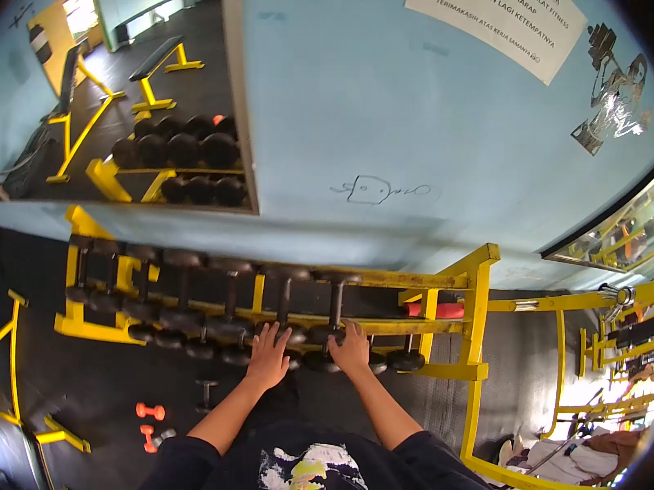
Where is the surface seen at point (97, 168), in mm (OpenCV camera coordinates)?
(-892, -309, 647)

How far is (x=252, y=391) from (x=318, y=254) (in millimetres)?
730

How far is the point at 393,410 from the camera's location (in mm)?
405

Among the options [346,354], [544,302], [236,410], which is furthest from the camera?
[544,302]

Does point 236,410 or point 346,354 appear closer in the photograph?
point 236,410

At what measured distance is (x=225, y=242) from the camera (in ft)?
3.687

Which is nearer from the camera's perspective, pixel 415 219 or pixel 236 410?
pixel 236 410

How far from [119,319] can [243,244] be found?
79.1 cm

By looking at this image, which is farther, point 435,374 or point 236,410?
point 435,374

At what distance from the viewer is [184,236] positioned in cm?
108.0

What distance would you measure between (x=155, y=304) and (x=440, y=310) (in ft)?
5.102

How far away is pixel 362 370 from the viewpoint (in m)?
0.498

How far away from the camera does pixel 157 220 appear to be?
1000 mm

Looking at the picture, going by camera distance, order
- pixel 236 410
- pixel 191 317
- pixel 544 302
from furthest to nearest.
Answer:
pixel 544 302, pixel 191 317, pixel 236 410

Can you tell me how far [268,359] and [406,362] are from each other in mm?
719

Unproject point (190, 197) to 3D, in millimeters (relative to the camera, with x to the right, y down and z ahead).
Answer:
(-708, -251, 1159)

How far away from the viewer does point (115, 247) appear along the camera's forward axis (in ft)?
1.857

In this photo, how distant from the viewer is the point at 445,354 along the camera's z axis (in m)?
1.396

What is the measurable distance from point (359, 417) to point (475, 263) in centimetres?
66.3

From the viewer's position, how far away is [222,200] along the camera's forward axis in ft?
3.842

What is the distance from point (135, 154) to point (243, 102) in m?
0.674

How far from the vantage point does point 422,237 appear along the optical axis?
92.1 cm

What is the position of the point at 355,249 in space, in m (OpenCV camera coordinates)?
(0.123, 0.021, 1.079)
